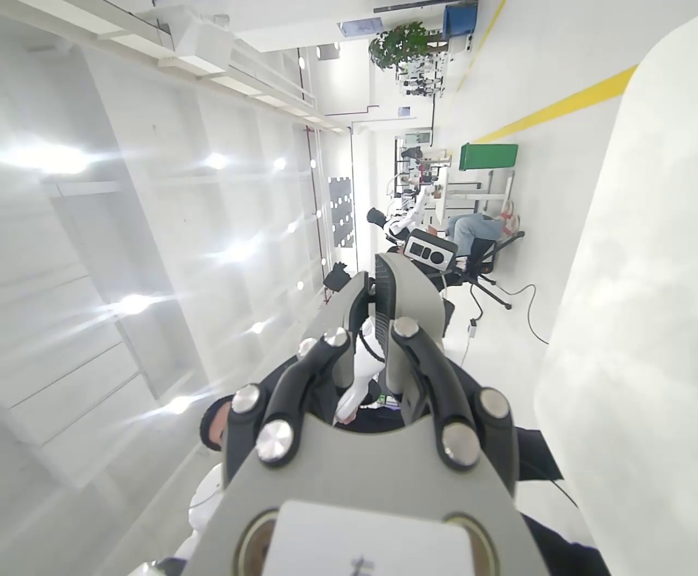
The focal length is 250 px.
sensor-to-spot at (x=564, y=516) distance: 136 cm
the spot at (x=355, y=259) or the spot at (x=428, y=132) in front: the spot at (x=428, y=132)
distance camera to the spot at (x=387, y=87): 629 cm
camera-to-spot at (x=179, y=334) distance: 406 cm
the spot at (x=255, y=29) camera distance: 398 cm
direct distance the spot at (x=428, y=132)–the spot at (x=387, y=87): 156 cm
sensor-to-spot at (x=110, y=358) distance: 341 cm
